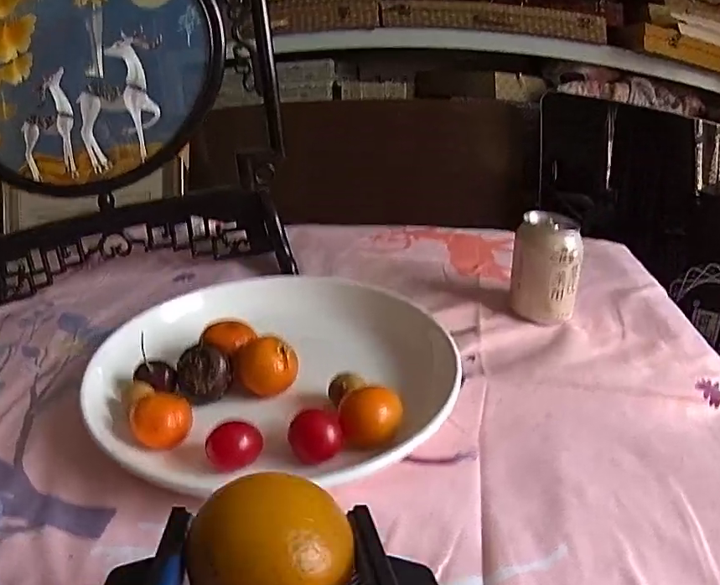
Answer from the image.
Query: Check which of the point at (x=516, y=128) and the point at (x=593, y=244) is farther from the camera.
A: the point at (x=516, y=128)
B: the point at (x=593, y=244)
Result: A
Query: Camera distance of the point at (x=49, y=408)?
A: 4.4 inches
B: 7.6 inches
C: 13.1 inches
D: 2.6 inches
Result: C
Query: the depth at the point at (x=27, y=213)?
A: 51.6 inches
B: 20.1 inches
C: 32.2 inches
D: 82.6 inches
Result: A
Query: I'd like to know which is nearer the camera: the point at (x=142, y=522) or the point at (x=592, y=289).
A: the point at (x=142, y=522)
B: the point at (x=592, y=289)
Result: A
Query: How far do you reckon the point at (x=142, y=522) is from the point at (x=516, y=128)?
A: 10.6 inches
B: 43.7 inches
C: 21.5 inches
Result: B
